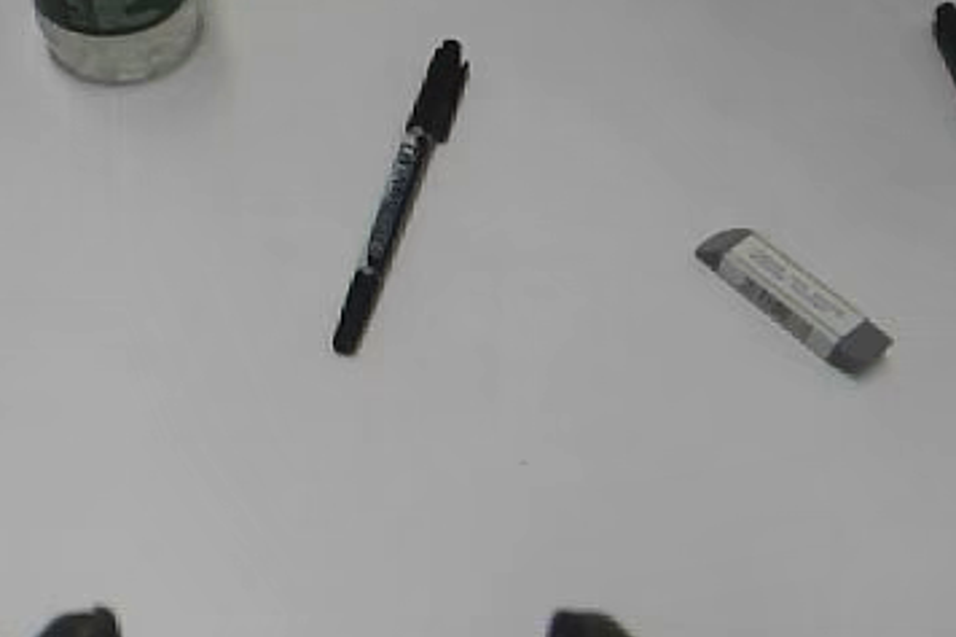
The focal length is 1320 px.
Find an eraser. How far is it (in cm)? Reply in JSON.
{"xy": [772, 280], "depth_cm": 42.0}
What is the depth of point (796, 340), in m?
0.418
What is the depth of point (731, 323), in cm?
42.2
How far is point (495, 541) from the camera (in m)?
0.380
